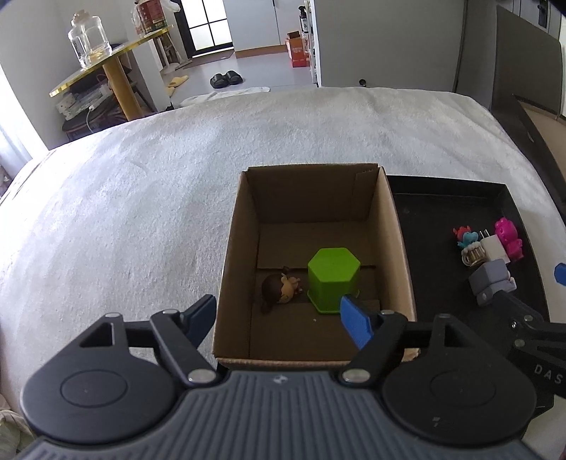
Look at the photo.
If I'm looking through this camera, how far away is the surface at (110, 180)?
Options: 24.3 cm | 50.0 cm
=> 50.0 cm
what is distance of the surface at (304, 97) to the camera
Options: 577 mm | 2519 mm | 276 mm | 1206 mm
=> 577 mm
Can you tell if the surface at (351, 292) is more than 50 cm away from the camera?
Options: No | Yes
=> No
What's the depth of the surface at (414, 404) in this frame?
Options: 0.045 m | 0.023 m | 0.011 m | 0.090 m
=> 0.045 m
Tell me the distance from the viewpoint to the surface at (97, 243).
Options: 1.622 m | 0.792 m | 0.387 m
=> 0.387 m
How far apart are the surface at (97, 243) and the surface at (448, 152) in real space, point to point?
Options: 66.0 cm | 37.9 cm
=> 66.0 cm
